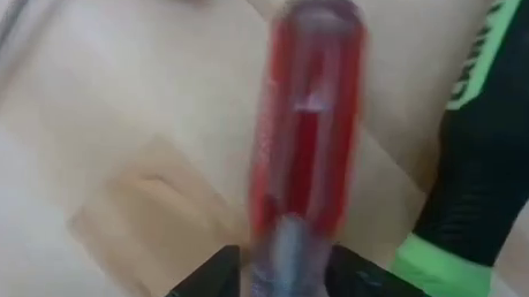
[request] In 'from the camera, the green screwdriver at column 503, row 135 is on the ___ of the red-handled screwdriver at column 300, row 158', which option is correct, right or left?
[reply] Right.
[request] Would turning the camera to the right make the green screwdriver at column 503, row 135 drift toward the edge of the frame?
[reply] No.
